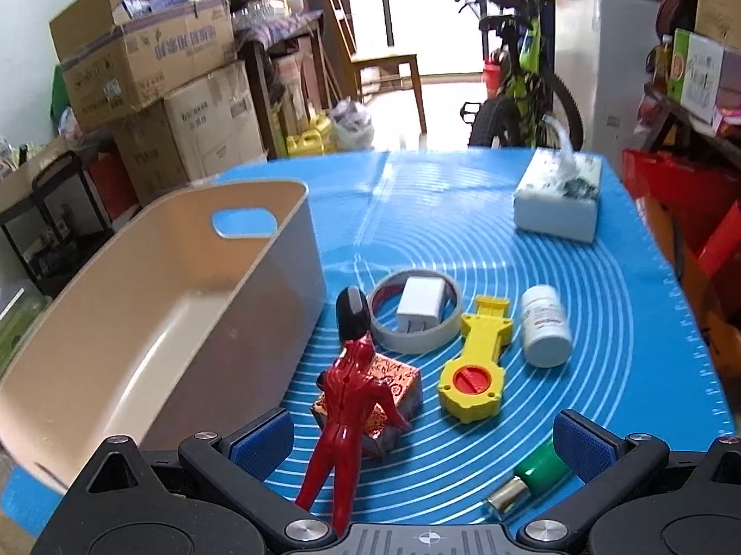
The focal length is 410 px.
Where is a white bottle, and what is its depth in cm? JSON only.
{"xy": [546, 320], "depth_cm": 29.2}
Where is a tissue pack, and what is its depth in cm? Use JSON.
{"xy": [560, 198], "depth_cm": 39.5}
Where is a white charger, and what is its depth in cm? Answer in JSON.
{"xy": [426, 304], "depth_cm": 33.7}
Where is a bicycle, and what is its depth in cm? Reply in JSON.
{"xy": [519, 89], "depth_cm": 91.4}
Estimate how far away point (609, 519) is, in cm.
5.6
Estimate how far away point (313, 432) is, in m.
0.282
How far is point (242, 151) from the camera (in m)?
1.087
